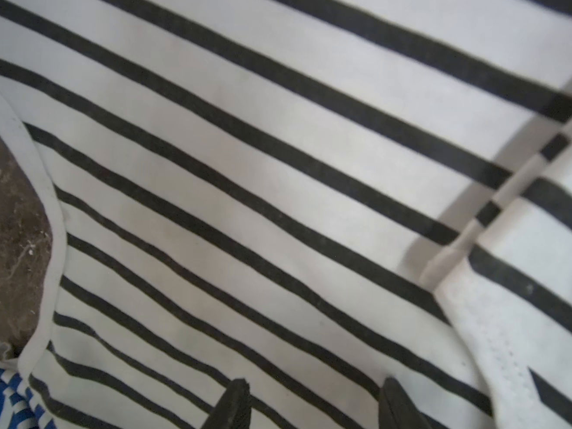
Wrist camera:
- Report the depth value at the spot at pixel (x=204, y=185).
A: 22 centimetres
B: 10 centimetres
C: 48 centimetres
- B
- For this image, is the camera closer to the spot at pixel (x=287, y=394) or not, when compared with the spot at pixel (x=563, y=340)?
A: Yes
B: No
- B
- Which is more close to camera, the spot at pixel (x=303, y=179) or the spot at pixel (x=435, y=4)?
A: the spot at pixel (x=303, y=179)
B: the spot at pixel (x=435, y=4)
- B
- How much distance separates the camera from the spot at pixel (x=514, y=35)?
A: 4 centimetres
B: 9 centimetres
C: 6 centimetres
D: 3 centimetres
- C
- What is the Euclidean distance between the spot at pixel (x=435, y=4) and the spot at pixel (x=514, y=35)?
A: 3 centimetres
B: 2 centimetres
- B
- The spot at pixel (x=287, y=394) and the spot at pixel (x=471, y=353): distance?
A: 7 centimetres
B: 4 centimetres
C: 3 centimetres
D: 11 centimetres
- A
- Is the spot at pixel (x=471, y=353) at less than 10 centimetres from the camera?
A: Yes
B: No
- A
